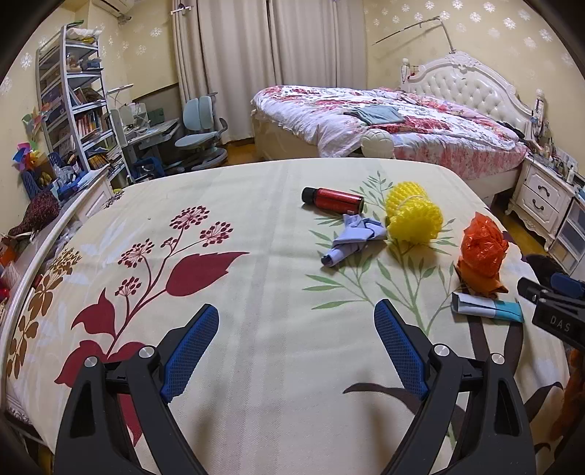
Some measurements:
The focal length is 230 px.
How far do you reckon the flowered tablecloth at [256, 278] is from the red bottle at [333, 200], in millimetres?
118 millimetres
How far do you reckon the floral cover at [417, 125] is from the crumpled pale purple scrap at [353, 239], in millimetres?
751 millimetres
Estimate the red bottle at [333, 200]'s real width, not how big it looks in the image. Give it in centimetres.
2.5 centimetres
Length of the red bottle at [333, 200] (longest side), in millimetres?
72 millimetres
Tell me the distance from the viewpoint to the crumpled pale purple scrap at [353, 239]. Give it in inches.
7.3 inches
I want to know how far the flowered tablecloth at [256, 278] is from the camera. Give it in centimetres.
18.8 centimetres
